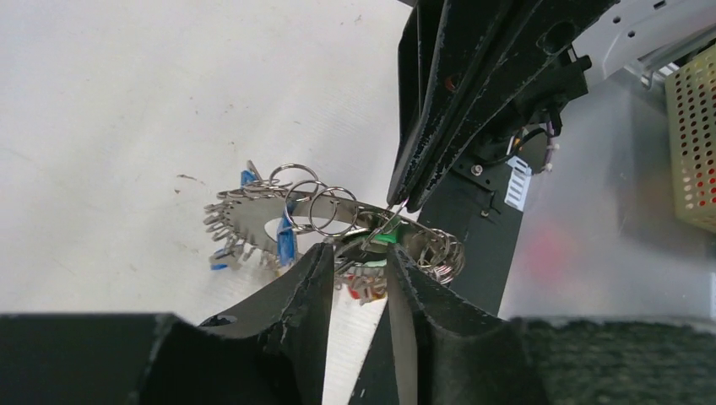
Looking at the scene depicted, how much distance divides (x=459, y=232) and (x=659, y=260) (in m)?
0.334

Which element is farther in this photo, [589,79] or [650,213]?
[650,213]

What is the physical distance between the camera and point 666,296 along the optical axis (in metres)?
0.509

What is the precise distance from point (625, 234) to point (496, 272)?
23.6 cm

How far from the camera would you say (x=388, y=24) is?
47.8cm

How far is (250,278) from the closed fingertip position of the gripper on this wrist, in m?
0.225

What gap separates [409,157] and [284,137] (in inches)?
10.93

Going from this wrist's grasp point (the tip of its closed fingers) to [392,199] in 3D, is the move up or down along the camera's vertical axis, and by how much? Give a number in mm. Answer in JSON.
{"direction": "up", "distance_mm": 21}

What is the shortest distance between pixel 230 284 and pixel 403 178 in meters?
0.249

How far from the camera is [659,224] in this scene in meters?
0.545

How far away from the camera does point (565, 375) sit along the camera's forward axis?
0.031 meters

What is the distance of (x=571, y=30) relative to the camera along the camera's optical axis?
108 millimetres

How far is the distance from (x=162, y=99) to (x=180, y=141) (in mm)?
48

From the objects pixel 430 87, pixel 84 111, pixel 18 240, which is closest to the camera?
pixel 430 87

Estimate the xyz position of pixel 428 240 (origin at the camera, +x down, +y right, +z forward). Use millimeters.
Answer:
(18, 32, 182)

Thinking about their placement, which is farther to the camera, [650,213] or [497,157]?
[650,213]

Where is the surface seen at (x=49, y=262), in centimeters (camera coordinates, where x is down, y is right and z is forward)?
(4.7, -25.8, 29.7)

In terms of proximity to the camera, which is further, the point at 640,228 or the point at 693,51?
the point at 693,51

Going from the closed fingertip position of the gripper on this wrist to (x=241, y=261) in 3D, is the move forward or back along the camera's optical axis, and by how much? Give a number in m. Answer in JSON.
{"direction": "forward", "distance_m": 0.194}

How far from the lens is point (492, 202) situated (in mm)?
452

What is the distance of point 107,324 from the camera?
0.034 m

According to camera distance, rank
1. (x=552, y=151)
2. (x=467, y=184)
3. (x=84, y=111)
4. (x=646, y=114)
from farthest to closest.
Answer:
1. (x=646, y=114)
2. (x=552, y=151)
3. (x=467, y=184)
4. (x=84, y=111)

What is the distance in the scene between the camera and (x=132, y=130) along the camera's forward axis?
0.346 m

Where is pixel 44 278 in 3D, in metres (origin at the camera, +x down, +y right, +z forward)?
(0.059, -0.259, 0.293)

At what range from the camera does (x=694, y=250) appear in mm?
553

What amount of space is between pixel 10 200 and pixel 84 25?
0.184 m

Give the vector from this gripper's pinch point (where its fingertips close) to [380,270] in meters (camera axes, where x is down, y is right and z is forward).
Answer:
(0.014, 0.010, 0.035)
